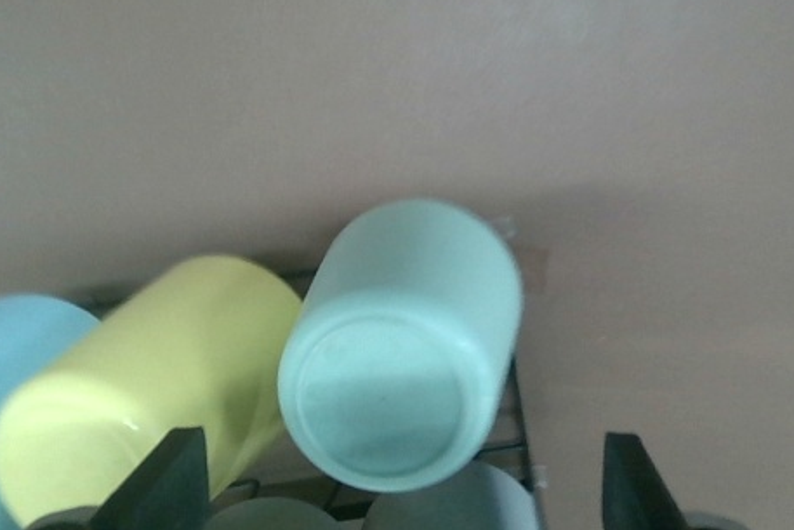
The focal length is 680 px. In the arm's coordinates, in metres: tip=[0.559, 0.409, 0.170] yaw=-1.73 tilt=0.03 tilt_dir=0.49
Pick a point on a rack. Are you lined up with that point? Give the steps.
Rack: pixel (515, 412)
Spot straight below the gripper: (415, 426)
Error right in the image: about 0.039 m
Error up in the image: about -0.065 m, after correcting for the viewing angle (in raw pixels, the point is above the landing spot)
Image right, in the arm's axes = (cos(yaw), sin(yaw)) = (cos(-1.73), sin(-1.73)) = (-0.159, -0.987)
Image up, in the arm's axes = (-sin(yaw), cos(yaw)) = (0.987, -0.159)
Move = error right * image right + error up * image up = 0.039 * (-0.159, -0.987) + (-0.065) * (0.987, -0.159) = (-0.070, -0.028) m
New position = tip + move = (0.559, 0.409) + (-0.070, -0.028) = (0.489, 0.381) m
Distance to move = sqrt((-0.070)^2 + (-0.028)^2) = 0.075 m
Lined up (within 0.02 m)? 0.075 >= 0.02, so no
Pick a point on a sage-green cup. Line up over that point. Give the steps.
Sage-green cup: pixel (398, 343)
Spot straight below the gripper: (415, 426)
Error right in the image: about -0.003 m
Error up in the image: about 0.022 m
Image right, in the arm's axes = (cos(yaw), sin(yaw)) = (cos(-1.73), sin(-1.73)) = (-0.159, -0.987)
Image up, in the arm's axes = (-sin(yaw), cos(yaw)) = (0.987, -0.159)
Move = error right * image right + error up * image up = -0.003 * (-0.159, -0.987) + 0.022 * (0.987, -0.159) = (0.022, -0.001) m
New position = tip + move = (0.559, 0.409) + (0.022, -0.001) = (0.581, 0.408) m
Distance to move = sqrt(0.022^2 + (-0.001)^2) = 0.022 m
Lined up before moving (within 0.02 m)? 0.022 >= 0.02, so no
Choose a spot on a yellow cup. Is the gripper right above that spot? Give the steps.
Yellow cup: pixel (141, 384)
Spot straight below the gripper: (415, 426)
Error right in the image: about -0.077 m
Error up in the image: about 0.008 m
Image right, in the arm's axes = (cos(yaw), sin(yaw)) = (cos(-1.73), sin(-1.73)) = (-0.159, -0.987)
Image up, in the arm's axes = (-sin(yaw), cos(yaw)) = (0.987, -0.159)
Move = error right * image right + error up * image up = -0.077 * (-0.159, -0.987) + 0.008 * (0.987, -0.159) = (0.020, 0.075) m
New position = tip + move = (0.559, 0.409) + (0.020, 0.075) = (0.579, 0.484) m
Distance to move = sqrt(0.020^2 + 0.075^2) = 0.078 m
Lined up (within 0.02 m)? 0.078 >= 0.02, so no
